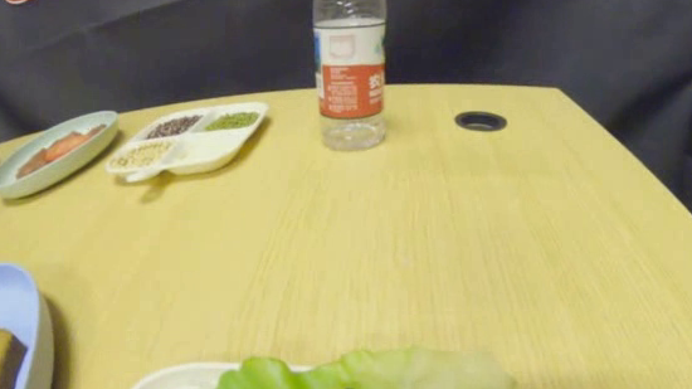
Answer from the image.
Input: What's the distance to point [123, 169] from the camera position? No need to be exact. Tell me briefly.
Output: Depth: 379 mm.
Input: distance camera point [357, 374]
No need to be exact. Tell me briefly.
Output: Looks like 155 mm.
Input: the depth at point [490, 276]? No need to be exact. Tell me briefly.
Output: 223 mm.
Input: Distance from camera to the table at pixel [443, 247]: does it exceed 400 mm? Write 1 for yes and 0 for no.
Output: 0
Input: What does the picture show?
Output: A light wooden table holds a clear bottle, a divided dish of small grains or beans, other dishes of food and some leafy greens, with dark fabric behind.
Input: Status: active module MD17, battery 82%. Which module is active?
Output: The active module is MD17.
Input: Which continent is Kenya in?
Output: Kenya is in Africa.
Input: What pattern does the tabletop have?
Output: Fine wood grain
